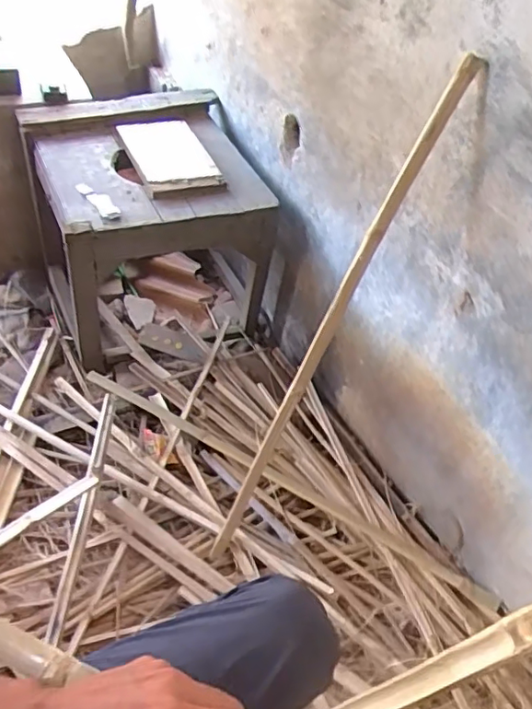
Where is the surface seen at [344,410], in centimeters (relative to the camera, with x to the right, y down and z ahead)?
(17.0, 12.1, 123.4)

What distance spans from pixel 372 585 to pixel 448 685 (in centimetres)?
34.6

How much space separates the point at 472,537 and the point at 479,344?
13.82 inches

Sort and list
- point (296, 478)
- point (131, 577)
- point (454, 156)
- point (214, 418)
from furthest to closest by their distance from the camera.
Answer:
point (214, 418) > point (296, 478) > point (131, 577) > point (454, 156)

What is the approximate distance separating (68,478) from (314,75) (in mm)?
834

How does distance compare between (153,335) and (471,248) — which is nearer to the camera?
(471,248)

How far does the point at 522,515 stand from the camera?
877mm

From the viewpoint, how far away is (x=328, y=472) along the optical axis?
1.11 meters

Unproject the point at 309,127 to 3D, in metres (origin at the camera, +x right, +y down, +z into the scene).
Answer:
(0.081, -0.418, 1.051)

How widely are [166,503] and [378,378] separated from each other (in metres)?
0.46

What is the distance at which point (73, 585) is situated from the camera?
955mm

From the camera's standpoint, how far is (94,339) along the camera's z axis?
1.19 meters

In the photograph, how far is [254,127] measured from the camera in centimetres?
119.8

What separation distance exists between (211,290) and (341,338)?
43.6 cm

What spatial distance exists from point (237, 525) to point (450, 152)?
687 millimetres

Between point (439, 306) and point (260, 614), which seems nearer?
point (260, 614)

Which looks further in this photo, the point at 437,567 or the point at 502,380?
the point at 437,567

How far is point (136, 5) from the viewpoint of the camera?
1.50 metres

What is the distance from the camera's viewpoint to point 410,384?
3.326ft

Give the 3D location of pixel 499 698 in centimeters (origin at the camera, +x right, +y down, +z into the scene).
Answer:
(35.5, 52.3, 86.8)

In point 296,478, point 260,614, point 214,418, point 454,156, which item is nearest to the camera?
point 260,614

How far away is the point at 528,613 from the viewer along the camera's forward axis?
609 mm

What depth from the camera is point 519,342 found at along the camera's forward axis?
31.00 inches
